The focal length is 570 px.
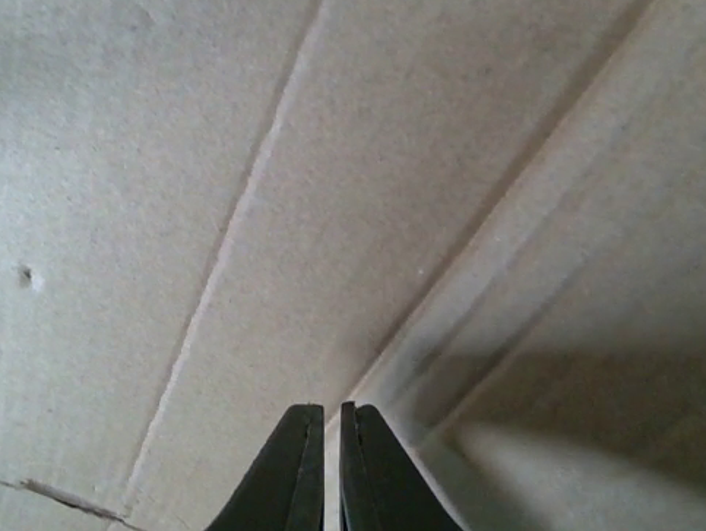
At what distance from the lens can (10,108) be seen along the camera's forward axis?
0.083 meters

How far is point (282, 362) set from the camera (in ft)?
0.347

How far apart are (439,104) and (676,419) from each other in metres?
0.056

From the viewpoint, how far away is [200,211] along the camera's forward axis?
0.091 metres

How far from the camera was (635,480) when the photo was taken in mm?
92

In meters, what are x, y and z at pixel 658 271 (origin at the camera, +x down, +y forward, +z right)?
(0.001, 0.074, 0.039)

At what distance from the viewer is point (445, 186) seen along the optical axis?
7.9 cm

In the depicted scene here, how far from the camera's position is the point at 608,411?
87 mm

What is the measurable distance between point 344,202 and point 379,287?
0.61 inches

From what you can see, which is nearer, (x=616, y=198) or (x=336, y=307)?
(x=616, y=198)

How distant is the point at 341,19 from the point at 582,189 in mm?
37

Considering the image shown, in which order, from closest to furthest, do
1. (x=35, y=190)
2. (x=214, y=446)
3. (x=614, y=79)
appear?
(x=614, y=79)
(x=35, y=190)
(x=214, y=446)

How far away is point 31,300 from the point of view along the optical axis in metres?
0.112

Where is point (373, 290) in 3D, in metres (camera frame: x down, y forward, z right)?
(0.004, 0.092, 0.003)

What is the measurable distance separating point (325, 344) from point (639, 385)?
1.91 inches

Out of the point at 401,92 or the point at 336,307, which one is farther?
the point at 336,307

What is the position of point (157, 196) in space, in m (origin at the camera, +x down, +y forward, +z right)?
(-0.011, 0.091, -0.032)

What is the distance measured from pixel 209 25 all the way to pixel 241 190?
2.5 centimetres

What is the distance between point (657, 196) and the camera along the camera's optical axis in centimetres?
7.0

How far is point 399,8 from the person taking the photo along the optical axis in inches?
2.64

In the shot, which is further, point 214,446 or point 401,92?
point 214,446

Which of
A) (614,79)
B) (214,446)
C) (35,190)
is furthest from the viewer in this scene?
(214,446)

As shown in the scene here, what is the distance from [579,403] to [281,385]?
52mm
